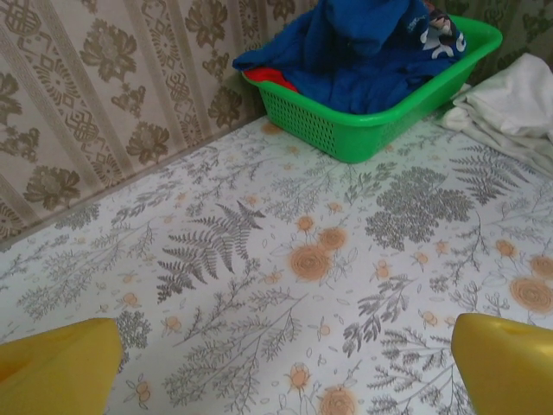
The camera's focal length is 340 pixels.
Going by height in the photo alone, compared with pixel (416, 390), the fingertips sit higher.
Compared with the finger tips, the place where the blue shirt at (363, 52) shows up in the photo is higher.
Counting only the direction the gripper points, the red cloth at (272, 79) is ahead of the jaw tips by 41 cm.
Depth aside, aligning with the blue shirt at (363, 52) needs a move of 9 cm to the right and 7 cm up.
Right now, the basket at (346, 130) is 35 cm from the gripper tips.
